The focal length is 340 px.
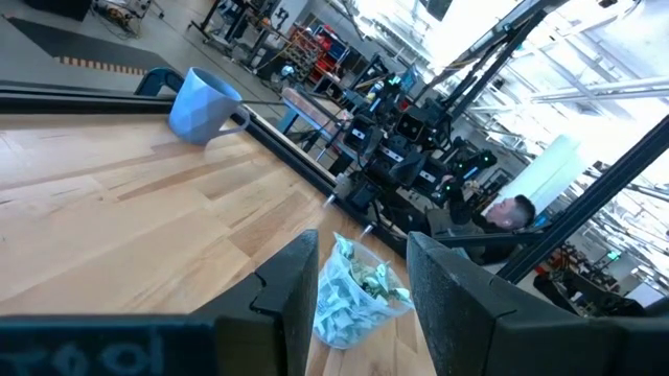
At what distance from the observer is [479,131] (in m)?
4.586

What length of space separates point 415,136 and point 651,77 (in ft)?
12.055

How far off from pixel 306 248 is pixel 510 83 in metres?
5.108

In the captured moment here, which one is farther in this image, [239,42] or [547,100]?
[239,42]

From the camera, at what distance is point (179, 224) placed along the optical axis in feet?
1.227

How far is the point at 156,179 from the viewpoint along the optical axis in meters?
0.411

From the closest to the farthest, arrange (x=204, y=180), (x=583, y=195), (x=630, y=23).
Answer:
(x=204, y=180) → (x=583, y=195) → (x=630, y=23)

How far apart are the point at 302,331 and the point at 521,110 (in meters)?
5.050

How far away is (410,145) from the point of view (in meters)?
0.619

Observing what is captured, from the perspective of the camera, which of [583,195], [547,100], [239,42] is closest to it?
[583,195]

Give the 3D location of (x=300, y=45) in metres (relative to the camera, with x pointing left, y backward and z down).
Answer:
(0.508, -4.769, -2.069)

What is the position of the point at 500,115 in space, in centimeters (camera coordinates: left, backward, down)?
(-218.6, -450.3, -102.2)

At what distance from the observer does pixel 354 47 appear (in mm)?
4721

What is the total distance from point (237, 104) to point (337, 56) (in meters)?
4.566

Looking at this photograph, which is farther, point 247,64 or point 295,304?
point 247,64

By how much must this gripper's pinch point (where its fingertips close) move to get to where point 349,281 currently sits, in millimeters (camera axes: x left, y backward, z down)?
(-3, -229, 70)

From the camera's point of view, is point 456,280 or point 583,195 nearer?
point 456,280

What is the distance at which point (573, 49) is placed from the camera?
3.507m

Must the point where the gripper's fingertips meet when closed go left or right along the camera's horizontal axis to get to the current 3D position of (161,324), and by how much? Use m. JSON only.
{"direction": "left", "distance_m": 0.028}

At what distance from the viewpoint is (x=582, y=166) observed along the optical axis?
3544mm

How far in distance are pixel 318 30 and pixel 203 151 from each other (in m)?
4.726

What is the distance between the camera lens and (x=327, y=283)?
0.353m

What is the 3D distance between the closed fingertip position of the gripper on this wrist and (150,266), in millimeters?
266

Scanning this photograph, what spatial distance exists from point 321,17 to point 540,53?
2.843 meters

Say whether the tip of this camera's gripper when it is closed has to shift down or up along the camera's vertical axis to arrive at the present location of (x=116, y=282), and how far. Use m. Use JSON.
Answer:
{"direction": "down", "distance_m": 0.054}

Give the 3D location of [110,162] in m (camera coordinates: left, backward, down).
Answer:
(0.255, -0.379, -0.033)

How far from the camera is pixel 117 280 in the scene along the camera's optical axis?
0.891 ft
